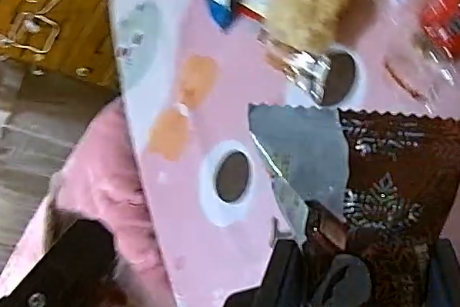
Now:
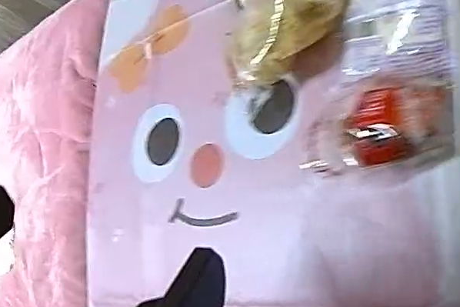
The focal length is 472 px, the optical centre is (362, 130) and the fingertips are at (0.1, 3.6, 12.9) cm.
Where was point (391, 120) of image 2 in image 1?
out of view
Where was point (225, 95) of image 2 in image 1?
[281, 97]
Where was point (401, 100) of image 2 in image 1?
out of view
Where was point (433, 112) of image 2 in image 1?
out of view
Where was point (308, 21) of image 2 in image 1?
out of view
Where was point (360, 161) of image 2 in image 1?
[448, 61]
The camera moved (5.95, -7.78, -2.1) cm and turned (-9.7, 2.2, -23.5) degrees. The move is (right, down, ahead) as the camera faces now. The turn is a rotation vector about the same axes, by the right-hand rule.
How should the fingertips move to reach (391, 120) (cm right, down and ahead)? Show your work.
Same point in image 1: out of view, so can't triangulate
Depth by eye ~ 25.7 cm
Right of the camera = (x - centre x) * depth / focal length = (391 - 362) * 25.7 / 472 = 1.6 cm
Down from the camera = (y - centre y) * depth / focal length = (120 - 130) * 25.7 / 472 = -0.5 cm
From the fingertips = (right, down, depth) - fingertips = (1.6, -0.5, 25.7) - (0.1, 3.6, 12.9) = (1.5, -4.1, 12.8) cm
Between the fingers? no
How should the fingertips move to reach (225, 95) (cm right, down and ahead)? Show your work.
Same point in image 1: (281, 97)
Lens distortion: small
Corrected for the turn = (281, 97) rotated by (9.7, -2.2, 23.5) degrees = (297, -18)
Parallax in y = -18 - 95 = -113 px
Pixels from centre = -18 - 130 = -148 px
Depth = (focal length * move down - pixels from centre * move ahead) / parallax = (472 * (-7.78) - (-148) * (-2.1)) / (-113) = (-3672.16 - 310.8) / (-113) = -3982.96 / (-113) = 35.2 cm
Right of the camera ~ -10.5 cm
Down from the camera ~ -2.7 cm
From the fingertips = (right, down, depth) - fingertips = (-10.5, -2.7, 35.2) - (0.1, 3.6, 12.9) = (-10.6, -6.3, 22.3) cm
Between the fingers? no
